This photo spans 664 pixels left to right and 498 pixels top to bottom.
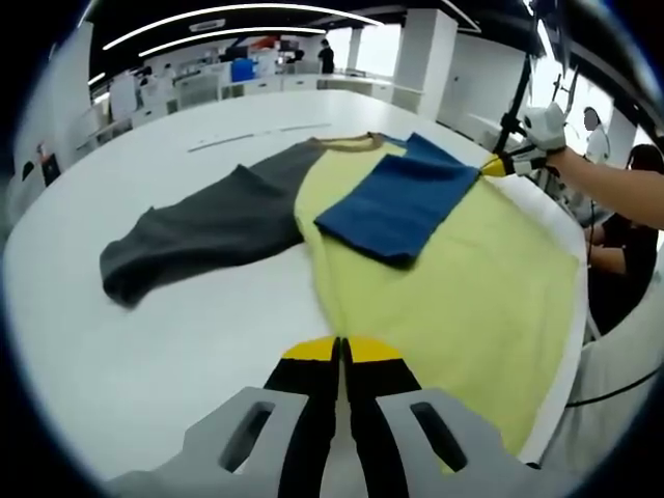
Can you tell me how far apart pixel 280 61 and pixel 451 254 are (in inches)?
218.78

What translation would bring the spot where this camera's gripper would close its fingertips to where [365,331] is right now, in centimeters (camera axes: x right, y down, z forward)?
(1.8, 0.3, 0.7)

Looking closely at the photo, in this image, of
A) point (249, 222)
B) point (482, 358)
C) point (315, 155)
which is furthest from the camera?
point (315, 155)

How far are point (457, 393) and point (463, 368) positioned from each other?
18 mm

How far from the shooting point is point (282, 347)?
0.389ft

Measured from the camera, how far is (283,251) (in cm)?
17.0

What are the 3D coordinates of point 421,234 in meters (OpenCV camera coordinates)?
(0.075, -0.010, 0.196)

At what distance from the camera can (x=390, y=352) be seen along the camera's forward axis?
9.0 cm

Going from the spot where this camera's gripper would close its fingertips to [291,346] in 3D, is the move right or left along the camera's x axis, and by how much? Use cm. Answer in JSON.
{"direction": "left", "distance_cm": 2.7}

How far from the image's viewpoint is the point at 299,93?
743mm

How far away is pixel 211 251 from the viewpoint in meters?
0.15

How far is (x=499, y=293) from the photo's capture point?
0.521 ft

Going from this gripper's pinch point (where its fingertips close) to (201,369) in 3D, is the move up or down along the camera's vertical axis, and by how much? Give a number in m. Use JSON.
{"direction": "down", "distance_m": 0.024}

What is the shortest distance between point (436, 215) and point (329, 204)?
0.375 feet

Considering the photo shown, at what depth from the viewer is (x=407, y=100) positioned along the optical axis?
3268 millimetres

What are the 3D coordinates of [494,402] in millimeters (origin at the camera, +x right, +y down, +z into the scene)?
(105, 107, 94)

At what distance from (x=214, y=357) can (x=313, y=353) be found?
69mm

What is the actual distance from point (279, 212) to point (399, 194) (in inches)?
5.21

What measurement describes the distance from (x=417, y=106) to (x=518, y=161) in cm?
394.0

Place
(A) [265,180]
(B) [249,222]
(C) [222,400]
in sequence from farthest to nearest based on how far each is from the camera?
(A) [265,180], (B) [249,222], (C) [222,400]

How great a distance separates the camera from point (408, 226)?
201 millimetres

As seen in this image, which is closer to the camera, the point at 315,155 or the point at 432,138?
the point at 315,155

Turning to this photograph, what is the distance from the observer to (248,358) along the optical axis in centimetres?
11.0

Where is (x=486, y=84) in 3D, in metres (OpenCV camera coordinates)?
(2.870, -3.189, 2.744)

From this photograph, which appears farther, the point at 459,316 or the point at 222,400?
the point at 459,316

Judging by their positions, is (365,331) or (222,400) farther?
(365,331)

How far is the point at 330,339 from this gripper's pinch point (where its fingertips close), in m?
0.02
